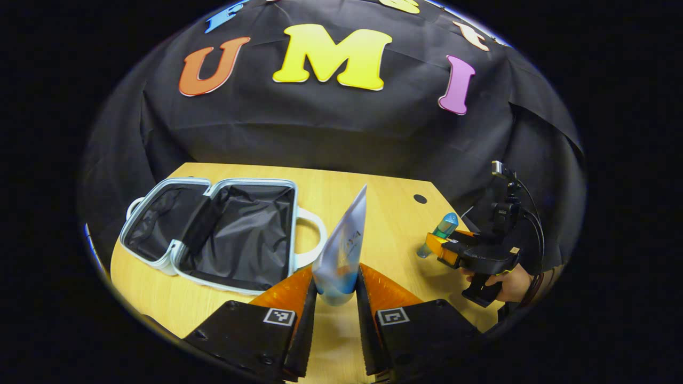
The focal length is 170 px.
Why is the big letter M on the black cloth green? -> It's yellow, not green.
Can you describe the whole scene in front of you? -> My gripper is holding a pale tube-like item above a light wooden table, with an open, light blue case with a black lining on the left. On the right, a hand is operating another gripper that holds a small blue and green item. Behind the table hangs a black cloth with large colorful letters on it.
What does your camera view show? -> It shows two grippers with orange fingers holding small items over a wooden table beside an open case, with colorful letters on a black backdrop.
Quick check: how far is the spot at column 380, row 195 from the suitcase @ column 213, row 234? -> approximately 48.9 cm
What distance separates the tube @ column 341, row 249 from the camera? -> approximately 10.4 cm
